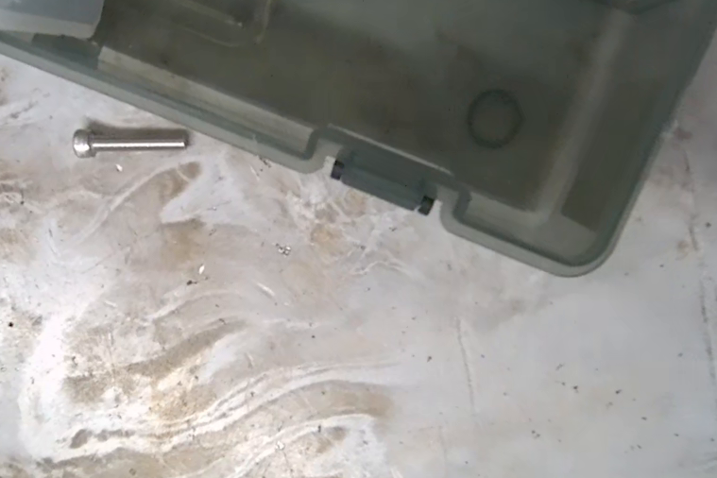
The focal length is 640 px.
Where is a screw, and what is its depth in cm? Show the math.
Position in the image: (94, 142)
Edge pixels: (73, 143), (189, 143)
Apparent size = 189 - 73 = 116 px
Actual size: about 3.6 cm
Depth = focal length * actual size / apparent size = 640 * 3.6 / 116 = 19.9 cm
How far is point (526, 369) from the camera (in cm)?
20.1
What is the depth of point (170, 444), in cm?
22.4
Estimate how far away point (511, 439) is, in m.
0.207
